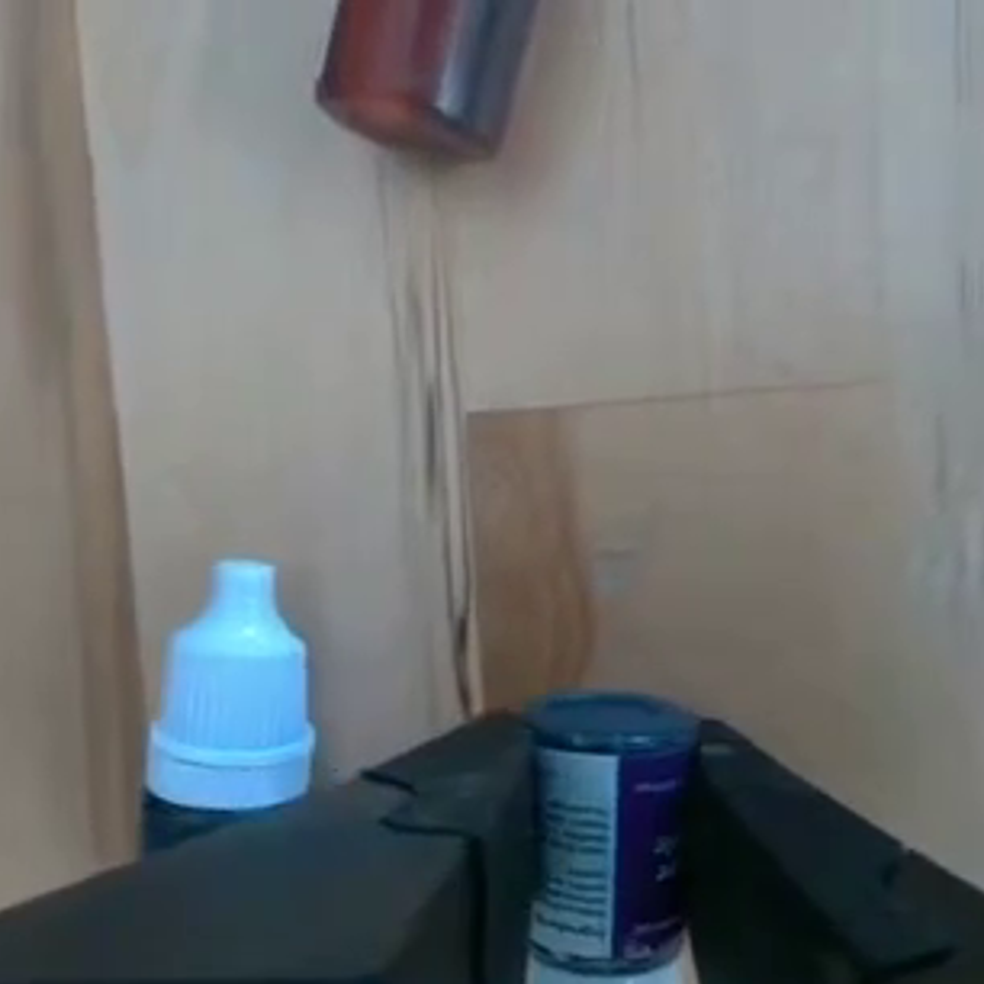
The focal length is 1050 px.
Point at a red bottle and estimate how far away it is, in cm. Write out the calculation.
Pixel: (426, 53)
Opposite edges: (319, 78), (516, 78)
Apparent size = 516 − 319 = 197 px
True size ≈ 1.7 cm
Distance from the camera = focal length × true size / apparent size = 1050 × 1.7 / 197 = 9.1 cm
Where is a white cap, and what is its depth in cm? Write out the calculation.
Pixel: (233, 738)
Opposite edges: (165, 677), (306, 694)
Apparent size = √((306 − 165)² + (694 − 677)²) = 142 px
True size ≈ 1.4 cm
Distance from the camera = focal length × true size / apparent size = 1050 × 1.4 / 142 = 10.4 cm
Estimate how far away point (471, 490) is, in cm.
10.1
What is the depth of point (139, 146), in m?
0.105
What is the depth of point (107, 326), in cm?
10.8
